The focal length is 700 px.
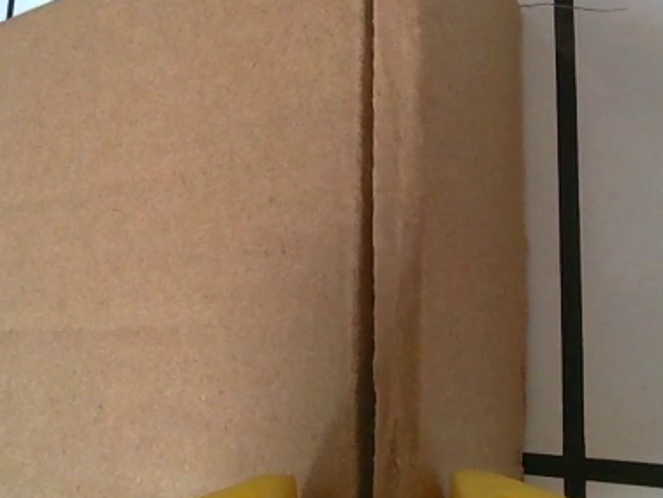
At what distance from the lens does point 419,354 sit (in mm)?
93

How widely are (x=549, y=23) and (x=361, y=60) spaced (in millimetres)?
59

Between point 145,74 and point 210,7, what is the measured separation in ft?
0.062

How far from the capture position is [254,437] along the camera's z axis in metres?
0.104

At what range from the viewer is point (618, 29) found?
13.2 cm

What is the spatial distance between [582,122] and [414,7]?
0.170 ft

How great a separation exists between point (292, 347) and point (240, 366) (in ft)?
0.036

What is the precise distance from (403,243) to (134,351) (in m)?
0.056

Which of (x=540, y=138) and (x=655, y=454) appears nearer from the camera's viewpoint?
(x=655, y=454)

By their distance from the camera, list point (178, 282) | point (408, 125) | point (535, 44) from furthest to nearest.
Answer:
point (535, 44), point (178, 282), point (408, 125)

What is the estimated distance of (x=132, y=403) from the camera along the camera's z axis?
12.2 cm

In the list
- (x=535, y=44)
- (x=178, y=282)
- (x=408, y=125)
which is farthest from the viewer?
(x=535, y=44)

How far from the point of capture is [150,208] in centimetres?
12.6

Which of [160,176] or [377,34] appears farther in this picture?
[160,176]

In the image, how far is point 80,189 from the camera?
0.139 metres

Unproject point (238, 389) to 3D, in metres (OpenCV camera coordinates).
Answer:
(-0.014, 0.022, 0.107)

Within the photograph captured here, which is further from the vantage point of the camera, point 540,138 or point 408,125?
point 540,138

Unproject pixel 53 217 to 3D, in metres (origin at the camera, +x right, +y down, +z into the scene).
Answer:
(-0.056, -0.006, 0.143)

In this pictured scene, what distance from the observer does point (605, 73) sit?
5.19 inches

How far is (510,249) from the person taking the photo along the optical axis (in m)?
0.128

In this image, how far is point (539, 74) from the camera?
0.457 ft

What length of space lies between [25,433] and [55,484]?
1.4 centimetres

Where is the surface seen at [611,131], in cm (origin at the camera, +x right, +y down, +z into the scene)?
(5.3, -2.2, 13.0)
